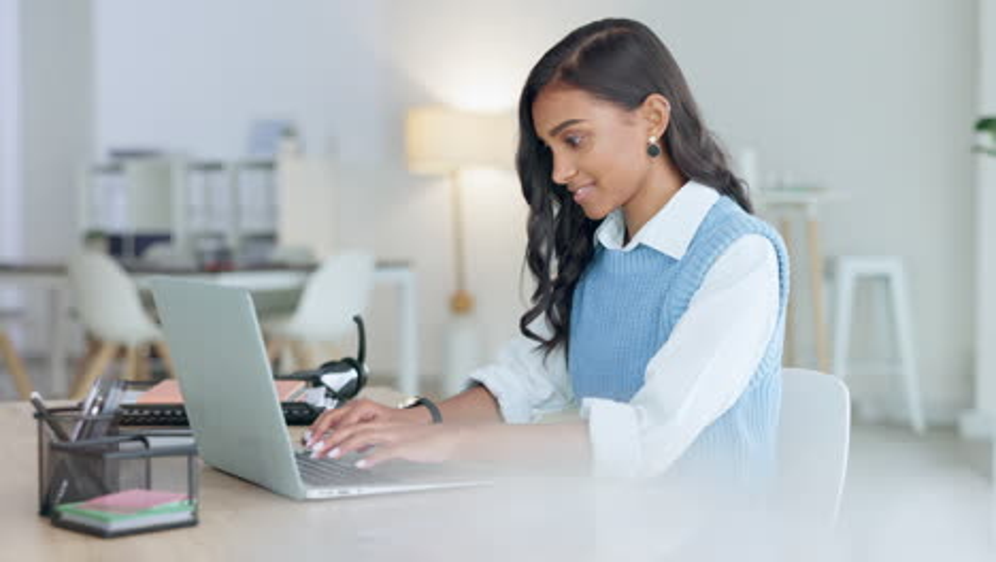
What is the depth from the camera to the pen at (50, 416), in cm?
116.4
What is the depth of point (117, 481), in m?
1.121
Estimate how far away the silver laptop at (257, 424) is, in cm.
125.7
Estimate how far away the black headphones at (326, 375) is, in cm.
161.9
